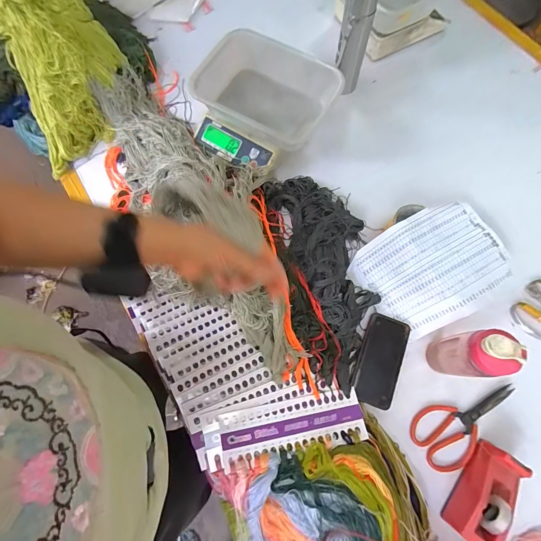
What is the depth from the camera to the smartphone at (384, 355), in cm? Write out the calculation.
Opposite edges: (390, 318), (367, 404)
Actual size across the view ≈ 17.0 cm
Size in the image = √((390 - 367)² + (404 - 318)²) = 89 px
Focal length ≈ 320 px
Depth = focal length · actual size / size in the image = 320 · 17.0 / 89 = 61.1 cm
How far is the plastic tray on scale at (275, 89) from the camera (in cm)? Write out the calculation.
Opposite edges: (208, 54), (320, 119)
Actual size across the view ≈ 27.9 cm
Size in the image = √((320 - 208)² + (119 - 54)²) = 129 px
Depth = focal length · actual size / size in the image = 320 · 27.9 / 129 = 69.2 cm
